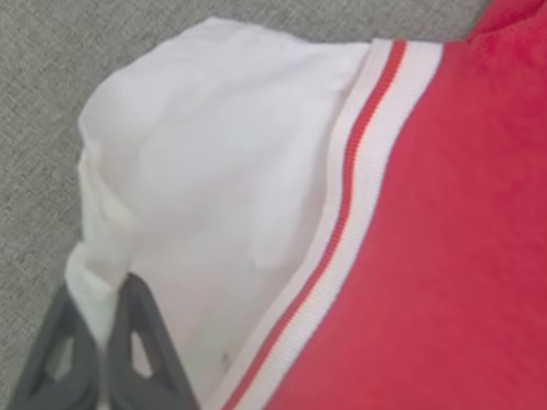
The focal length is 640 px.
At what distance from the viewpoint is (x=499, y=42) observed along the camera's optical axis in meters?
0.20

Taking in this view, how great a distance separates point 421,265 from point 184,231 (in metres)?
0.07

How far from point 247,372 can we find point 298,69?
87mm

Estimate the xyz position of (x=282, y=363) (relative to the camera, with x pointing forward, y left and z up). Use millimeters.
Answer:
(182, -3, -45)

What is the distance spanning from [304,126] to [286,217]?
2.6cm

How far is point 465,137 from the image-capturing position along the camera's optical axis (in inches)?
7.80

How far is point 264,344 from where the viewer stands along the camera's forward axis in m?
0.18

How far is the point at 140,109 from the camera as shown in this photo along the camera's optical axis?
0.18 metres

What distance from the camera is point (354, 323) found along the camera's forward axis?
0.614ft

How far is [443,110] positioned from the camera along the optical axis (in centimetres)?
19.8

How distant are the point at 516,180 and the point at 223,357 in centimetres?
9.7

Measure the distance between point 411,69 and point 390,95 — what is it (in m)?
0.01

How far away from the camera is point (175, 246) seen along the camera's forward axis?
172 mm

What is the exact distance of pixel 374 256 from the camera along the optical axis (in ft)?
0.62

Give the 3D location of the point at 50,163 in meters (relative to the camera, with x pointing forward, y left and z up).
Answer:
(0.182, 0.066, 0.013)

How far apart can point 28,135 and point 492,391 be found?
0.15 metres

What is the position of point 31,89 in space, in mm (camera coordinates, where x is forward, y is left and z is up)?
(184, 72, 35)

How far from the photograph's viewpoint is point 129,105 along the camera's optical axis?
0.580 ft
